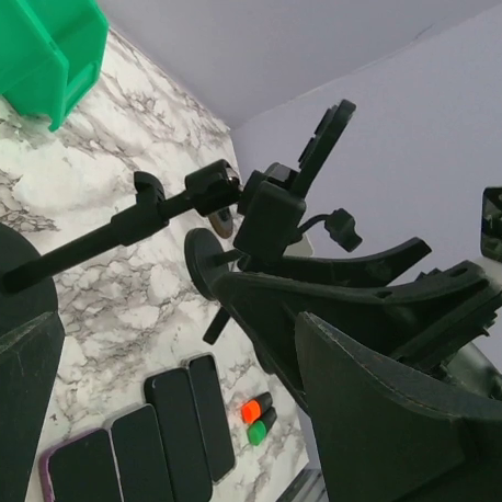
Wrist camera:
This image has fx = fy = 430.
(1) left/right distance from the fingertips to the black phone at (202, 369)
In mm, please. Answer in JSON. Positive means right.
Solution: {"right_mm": 13}
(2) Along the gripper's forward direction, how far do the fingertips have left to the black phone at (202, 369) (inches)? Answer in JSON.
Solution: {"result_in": 6.6}
